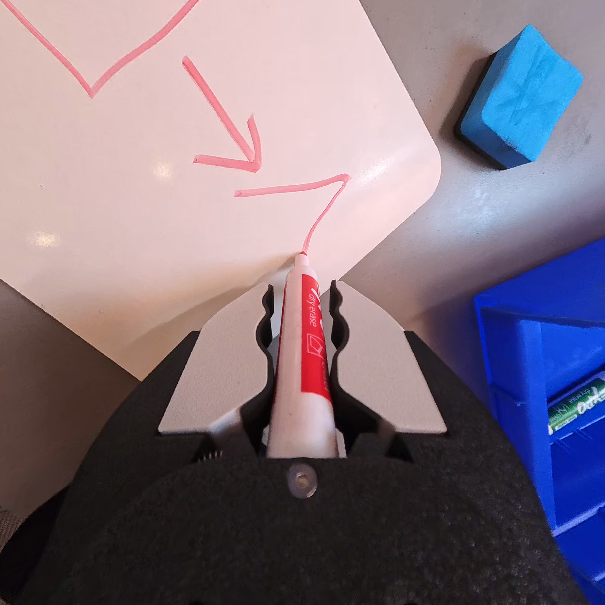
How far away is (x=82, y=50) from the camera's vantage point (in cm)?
11.5

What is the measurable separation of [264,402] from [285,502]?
0.089ft

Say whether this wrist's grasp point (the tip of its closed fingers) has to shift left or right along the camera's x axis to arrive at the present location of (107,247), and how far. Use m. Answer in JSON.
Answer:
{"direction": "left", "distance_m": 0.105}

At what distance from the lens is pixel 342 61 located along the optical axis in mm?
135

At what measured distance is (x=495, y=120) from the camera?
0.14m

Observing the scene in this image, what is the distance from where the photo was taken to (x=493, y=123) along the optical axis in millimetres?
139

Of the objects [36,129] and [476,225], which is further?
[476,225]

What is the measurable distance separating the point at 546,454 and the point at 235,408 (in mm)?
225

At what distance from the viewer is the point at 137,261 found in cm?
14.1

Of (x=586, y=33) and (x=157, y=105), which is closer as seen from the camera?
(x=157, y=105)

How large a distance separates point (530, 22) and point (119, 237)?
10.49 inches

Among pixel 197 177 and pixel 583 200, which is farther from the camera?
pixel 583 200

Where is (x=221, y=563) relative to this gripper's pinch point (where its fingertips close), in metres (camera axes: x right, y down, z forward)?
(-0.012, 0.049, -0.104)

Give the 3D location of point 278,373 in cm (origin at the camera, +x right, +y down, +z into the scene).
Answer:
(-0.7, 2.2, 8.0)

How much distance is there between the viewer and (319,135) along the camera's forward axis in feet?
0.47

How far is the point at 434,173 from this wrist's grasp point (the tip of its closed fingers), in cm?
11.2

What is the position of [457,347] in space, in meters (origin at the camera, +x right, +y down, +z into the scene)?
(0.122, 0.035, 0.200)

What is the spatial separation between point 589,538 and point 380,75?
1.157ft

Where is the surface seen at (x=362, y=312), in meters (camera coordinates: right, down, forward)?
(0.025, 0.004, 0.104)

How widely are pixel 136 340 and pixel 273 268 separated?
0.09 meters

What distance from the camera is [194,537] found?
4.3cm

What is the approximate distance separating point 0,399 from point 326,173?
229 mm

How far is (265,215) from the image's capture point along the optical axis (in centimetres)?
14.7

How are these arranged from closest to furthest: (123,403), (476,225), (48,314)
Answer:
(123,403) → (48,314) → (476,225)

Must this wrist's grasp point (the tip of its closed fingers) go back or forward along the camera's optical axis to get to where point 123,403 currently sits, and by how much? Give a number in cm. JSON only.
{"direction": "back", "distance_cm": 7.6}

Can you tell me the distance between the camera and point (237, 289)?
0.15 m

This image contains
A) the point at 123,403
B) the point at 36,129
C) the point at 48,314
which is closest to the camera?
the point at 123,403
